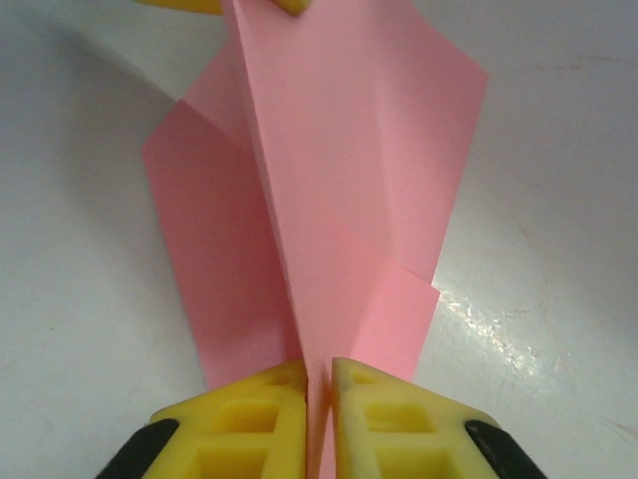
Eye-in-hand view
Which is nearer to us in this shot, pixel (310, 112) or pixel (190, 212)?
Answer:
pixel (190, 212)
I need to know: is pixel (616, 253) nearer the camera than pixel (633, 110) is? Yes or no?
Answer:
yes
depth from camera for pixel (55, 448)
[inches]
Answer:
around 3.5 in
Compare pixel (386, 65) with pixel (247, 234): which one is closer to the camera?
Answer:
pixel (247, 234)
